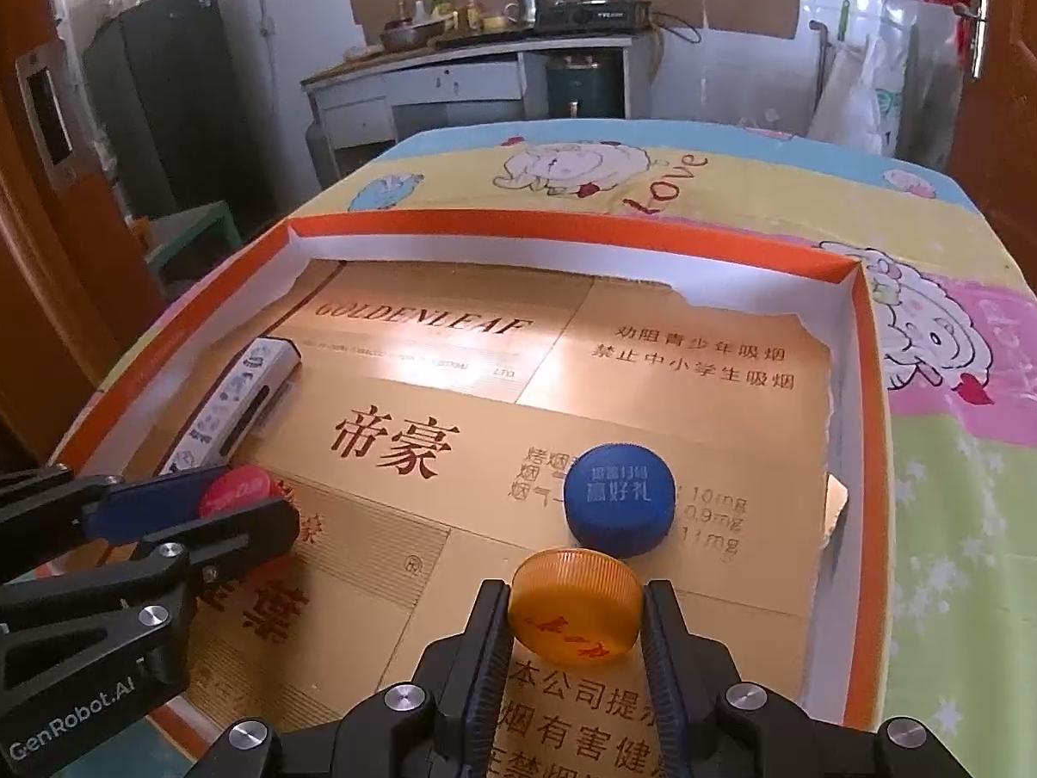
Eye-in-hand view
[INFO] the orange lid at column 573, row 601 measured width: 2.8 centimetres
[INFO] the colourful cartoon cloth at column 979, row 361 to the orange lid at column 573, row 601 dist: 21.6 centimetres
[INFO] distant one of the colourful cartoon cloth at column 979, row 361, the orange lid at column 573, row 601: The colourful cartoon cloth
